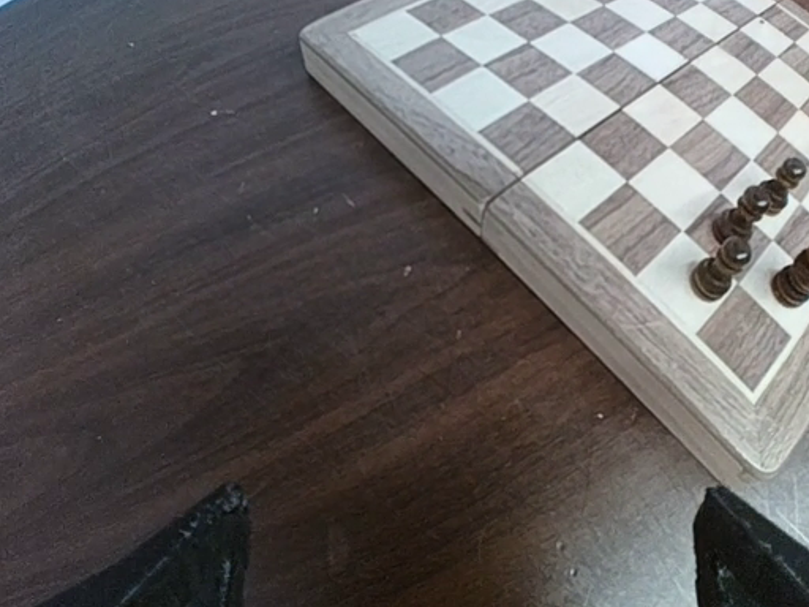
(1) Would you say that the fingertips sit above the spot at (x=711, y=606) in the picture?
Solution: Yes.
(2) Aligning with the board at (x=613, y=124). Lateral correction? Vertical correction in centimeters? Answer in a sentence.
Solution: The horizontal and vertical correction to target the board is 6.0 cm right and 4.5 cm up.
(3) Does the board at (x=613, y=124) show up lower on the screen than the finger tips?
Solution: No.
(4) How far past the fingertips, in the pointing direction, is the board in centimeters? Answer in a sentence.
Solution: Only counting the approach direction, the board is forward of the fingertip plane by 16.2 cm.
